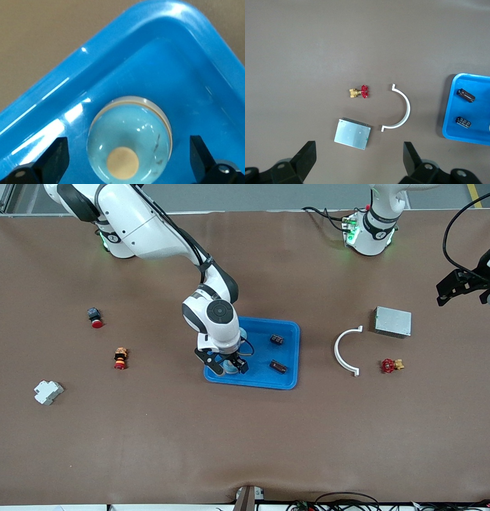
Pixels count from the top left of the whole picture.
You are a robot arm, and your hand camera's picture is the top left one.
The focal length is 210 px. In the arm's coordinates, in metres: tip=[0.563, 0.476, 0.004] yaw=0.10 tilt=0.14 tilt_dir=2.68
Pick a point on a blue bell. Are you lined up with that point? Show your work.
Blue bell: at (129, 145)
Going straight down, the gripper lands at: (129, 139)
Error right in the picture ~ 0.006 m
Error up in the picture ~ 0.009 m, ignoring height (the point only appears below the landing spot because of the viewpoint)
Picture right, in the arm's axes = (cos(yaw), sin(yaw)) = (cos(0.10), sin(0.10)) = (0.995, 0.100)
Picture up, in the arm's axes = (-sin(yaw), cos(yaw)) = (-0.100, 0.995)
Move = error right * picture right + error up * picture up = 0.006 * (0.995, 0.100) + 0.009 * (-0.100, 0.995) = (0.005, 0.010) m
Target = tip + move = (0.563, 0.476) + (0.005, 0.010) = (0.568, 0.486) m
Length of the move = sqrt(0.005**2 + 0.010**2) = 0.011 m
Lined up (within 0.02 m)? 0.011 < 0.02, so yes
